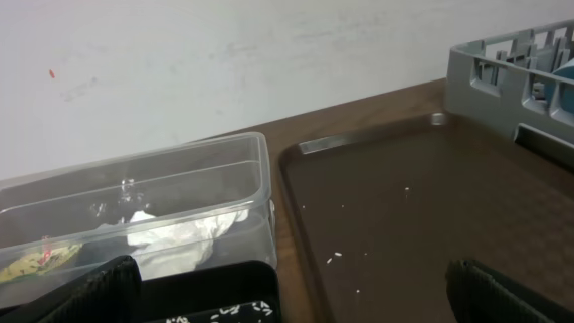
Need depth of the tub at (173, 195) from the camera. Tell me briefly.
0.387 m from the camera.

Estimate the camera's range to the surface at (17, 306). Tell me briefly.
Roughly 0.280 m.

How far is the surface at (75, 221) from me, looking through this camera? Tell me briefly.
Maybe 0.389 m.

